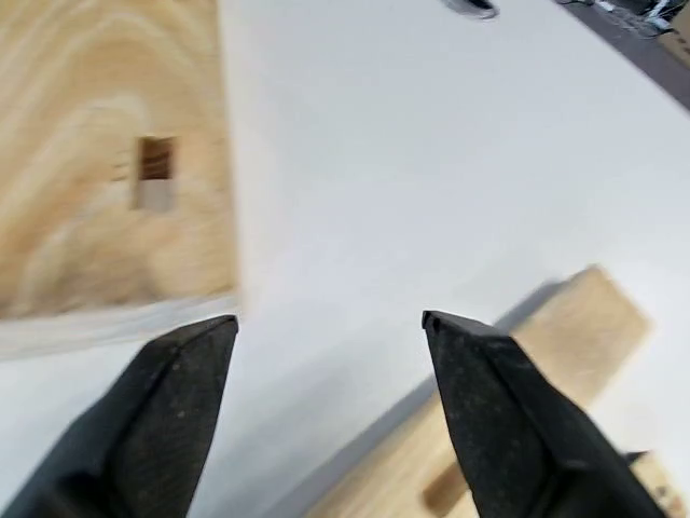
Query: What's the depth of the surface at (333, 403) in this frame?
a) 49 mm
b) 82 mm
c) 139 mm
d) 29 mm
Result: c)
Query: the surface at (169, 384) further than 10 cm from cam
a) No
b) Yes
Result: a)
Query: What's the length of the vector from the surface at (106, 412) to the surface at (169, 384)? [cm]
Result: 1.1 cm
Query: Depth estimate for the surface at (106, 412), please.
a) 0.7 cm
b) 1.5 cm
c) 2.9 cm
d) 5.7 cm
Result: d)
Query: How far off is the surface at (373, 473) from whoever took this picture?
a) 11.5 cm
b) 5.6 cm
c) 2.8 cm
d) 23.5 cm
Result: a)
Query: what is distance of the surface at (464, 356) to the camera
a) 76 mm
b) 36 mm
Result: a)
